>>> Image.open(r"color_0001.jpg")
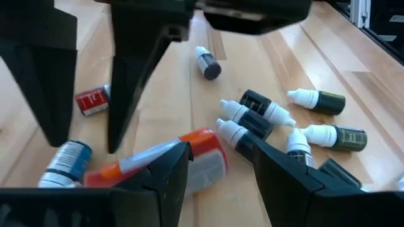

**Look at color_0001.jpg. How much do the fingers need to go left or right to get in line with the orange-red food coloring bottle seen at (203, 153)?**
0.010 meters to the left

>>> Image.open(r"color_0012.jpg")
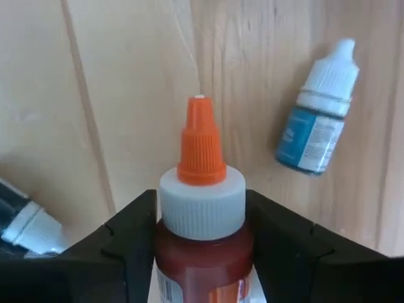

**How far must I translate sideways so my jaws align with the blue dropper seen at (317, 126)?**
0.041 meters to the right

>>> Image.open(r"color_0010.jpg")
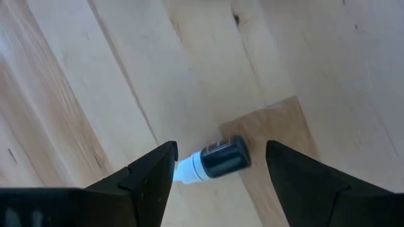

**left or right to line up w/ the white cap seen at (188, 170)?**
left

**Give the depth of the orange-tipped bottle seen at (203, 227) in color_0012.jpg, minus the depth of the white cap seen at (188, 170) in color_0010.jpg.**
-0.046 meters

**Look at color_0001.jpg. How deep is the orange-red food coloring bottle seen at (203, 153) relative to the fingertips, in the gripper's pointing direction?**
0.007 meters

